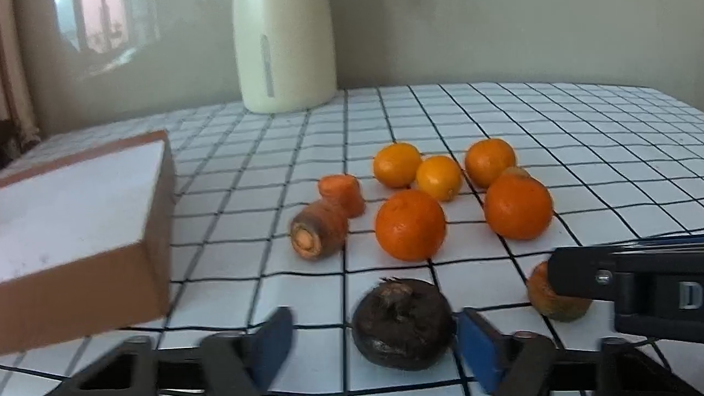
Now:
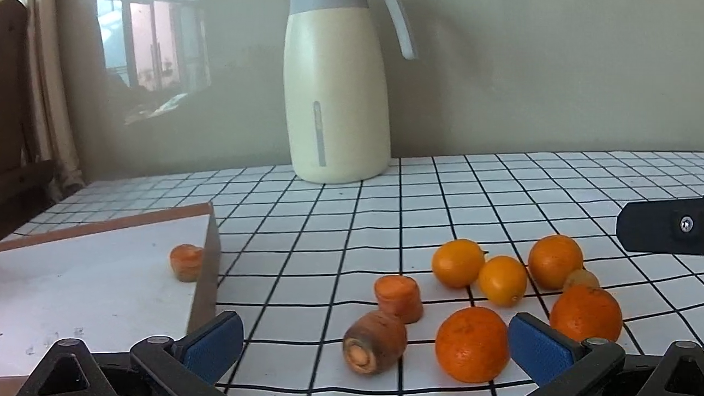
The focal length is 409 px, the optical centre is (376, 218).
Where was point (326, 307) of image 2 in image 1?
[275, 210]
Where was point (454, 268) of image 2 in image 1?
[393, 168]
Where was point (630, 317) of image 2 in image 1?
[563, 211]
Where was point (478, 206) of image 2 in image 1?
[419, 125]
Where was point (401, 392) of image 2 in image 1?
[346, 272]
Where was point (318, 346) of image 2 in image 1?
[268, 241]
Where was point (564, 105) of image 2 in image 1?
[506, 38]
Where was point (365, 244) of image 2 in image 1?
[311, 158]
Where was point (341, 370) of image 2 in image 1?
[289, 257]
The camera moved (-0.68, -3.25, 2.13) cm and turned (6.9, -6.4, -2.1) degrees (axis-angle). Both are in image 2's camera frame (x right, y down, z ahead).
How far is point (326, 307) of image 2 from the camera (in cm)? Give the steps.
In image 1: (275, 210)
Lens distortion: small
With the camera's turn undone = (275, 210) rotated by (-6.9, 6.4, 2.1) degrees = (322, 256)
Disparity in y = 256 - 307 = -51 px
Pixels from centre = 256 - 218 = 38 px
Depth = (focal length · move down - pixels from centre · move ahead) / disparity = (409 · (-3.25) - 38 · 2.13) / (-51) = (-1329.25 - 80.94) / (-51) = -1410.19 / (-51) = 27.7 cm
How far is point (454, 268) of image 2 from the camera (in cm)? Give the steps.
In image 1: (393, 168)
Lens distortion: small
With the camera's turn undone = (393, 168) rotated by (-6.9, 6.4, 2.1) degrees = (440, 219)
Disparity in y = 219 - 268 = -49 px
Pixels from centre = 219 - 218 = 1 px
Depth = (focal length · move down - pixels from centre · move ahead) / disparity = (409 · (-3.25) - 1 · 2.13) / (-49) = (-1329.25 - 2.13) / (-49) = -1331.38 / (-49) = 27.2 cm
